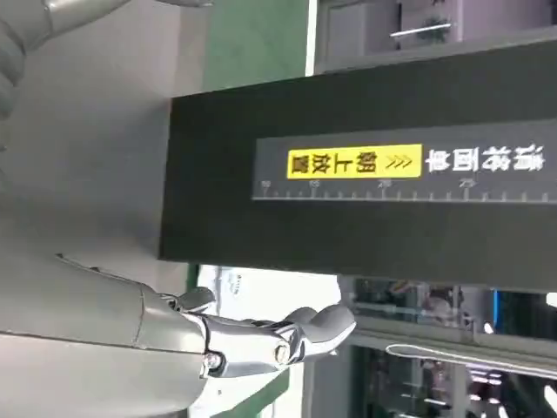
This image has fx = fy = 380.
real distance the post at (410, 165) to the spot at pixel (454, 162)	1.0 inches.
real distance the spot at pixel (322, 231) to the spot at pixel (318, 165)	1.8 inches.
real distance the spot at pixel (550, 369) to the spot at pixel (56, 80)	87.7 inches.
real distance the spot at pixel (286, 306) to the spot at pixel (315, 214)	8.7 inches.
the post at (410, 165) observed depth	9.3 inches.
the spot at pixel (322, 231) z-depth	10.0 inches.
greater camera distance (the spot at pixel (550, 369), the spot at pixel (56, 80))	The spot at pixel (550, 369).
